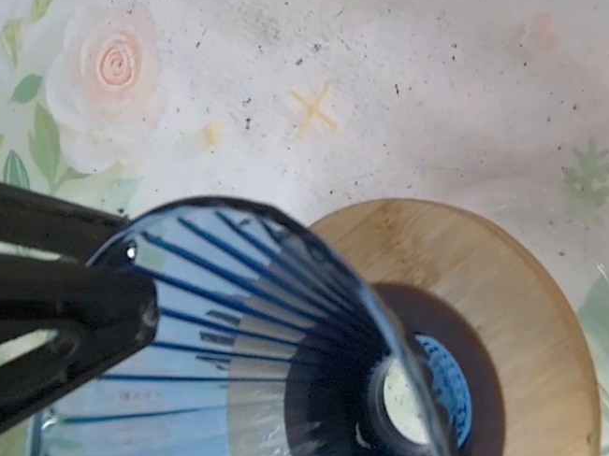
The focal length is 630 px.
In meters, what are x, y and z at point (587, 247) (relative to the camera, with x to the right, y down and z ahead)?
(0.117, 0.008, 0.242)

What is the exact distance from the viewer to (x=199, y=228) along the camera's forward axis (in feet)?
0.422

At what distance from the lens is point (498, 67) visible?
0.265m

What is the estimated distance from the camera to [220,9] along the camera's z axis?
35.4 cm

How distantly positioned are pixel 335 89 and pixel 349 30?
1.11 inches

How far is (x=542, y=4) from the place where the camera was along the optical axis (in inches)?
9.99

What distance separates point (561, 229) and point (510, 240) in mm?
122

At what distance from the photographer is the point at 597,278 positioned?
0.785 feet

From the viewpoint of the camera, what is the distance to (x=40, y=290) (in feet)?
0.391

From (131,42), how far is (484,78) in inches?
8.55

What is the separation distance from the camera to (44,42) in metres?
0.431

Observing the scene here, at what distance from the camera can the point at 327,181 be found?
0.313 meters

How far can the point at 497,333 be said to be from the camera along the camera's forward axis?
0.465ft

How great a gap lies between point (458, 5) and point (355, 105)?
0.067m

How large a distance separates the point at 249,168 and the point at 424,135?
0.099 m

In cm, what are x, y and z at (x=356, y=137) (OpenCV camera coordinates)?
(2.8, -4.1, 30.5)

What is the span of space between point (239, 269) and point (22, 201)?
0.042 meters

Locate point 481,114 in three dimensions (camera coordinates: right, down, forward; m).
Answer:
(0.080, -0.047, 0.269)
